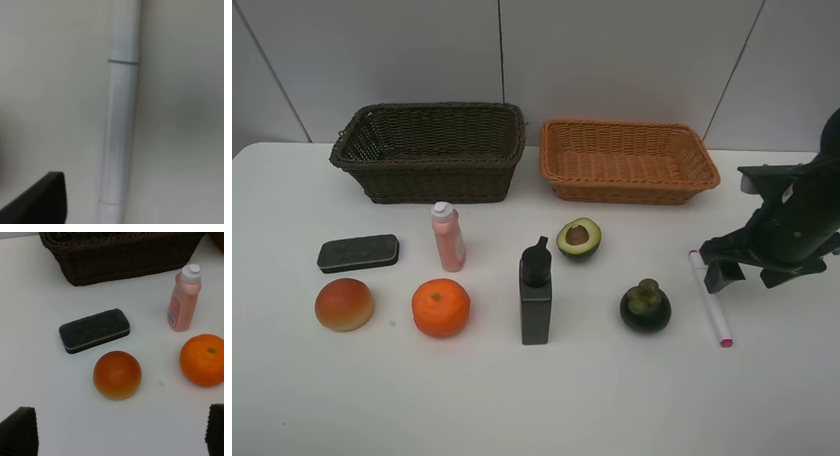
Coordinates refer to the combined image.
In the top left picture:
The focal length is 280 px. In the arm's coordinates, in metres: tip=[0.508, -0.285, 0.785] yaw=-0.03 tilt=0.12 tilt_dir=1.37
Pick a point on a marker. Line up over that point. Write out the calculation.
Marker: pixel (118, 131)
Spot straight below the gripper: (148, 141)
Gap right in the image ≈ -0.017 m
Gap up in the image ≈ 0.009 m
Image right, in the arm's axes = (cos(yaw), sin(yaw)) = (cos(-0.03), sin(-0.03)) = (1.000, -0.030)
Image up, in the arm's axes = (-sin(yaw), cos(yaw)) = (0.030, 1.000)
Move = gap right × image right + gap up × image up = -0.017 × (1.000, -0.030) + 0.009 × (0.030, 1.000) = (-0.017, 0.010) m
Goal = tip + move = (0.508, -0.285) + (-0.017, 0.010) = (0.491, -0.275) m
Length of the move = √((-0.017)² + 0.010²) = 0.01972 m
Lined up already (within 0.02 m)? 0.01972 < 0.02, so yes
